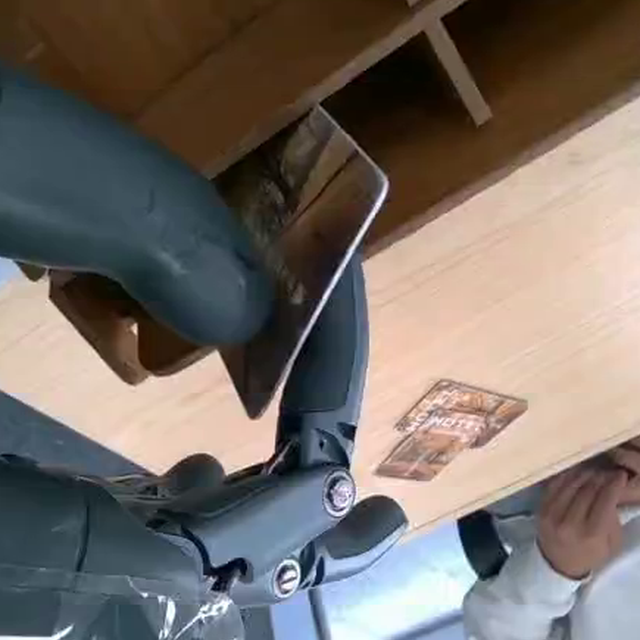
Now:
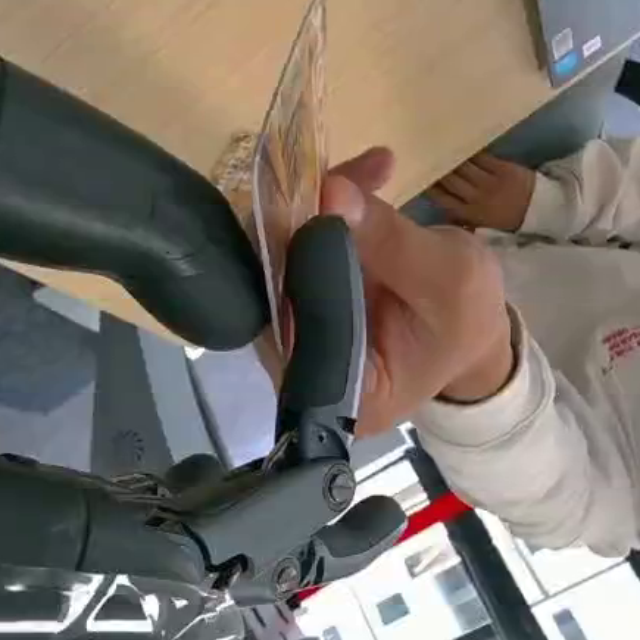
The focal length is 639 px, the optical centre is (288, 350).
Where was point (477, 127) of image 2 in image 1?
out of view
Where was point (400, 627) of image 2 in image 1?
out of view
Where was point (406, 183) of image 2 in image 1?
[608, 432]
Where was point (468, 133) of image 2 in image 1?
out of view
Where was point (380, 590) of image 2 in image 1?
out of view
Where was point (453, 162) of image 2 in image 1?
out of view
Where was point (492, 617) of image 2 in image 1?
out of view
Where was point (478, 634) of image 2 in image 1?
out of view
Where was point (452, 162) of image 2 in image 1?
out of view
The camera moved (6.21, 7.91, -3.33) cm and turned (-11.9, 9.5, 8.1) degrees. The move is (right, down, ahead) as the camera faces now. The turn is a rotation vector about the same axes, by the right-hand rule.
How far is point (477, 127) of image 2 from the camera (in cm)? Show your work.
Same point in image 1: out of view, so can't triangulate
Depth ~ 56.0 cm
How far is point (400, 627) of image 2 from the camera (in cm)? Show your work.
Same point in image 1: out of view, so can't triangulate
Depth ~ 354.9 cm
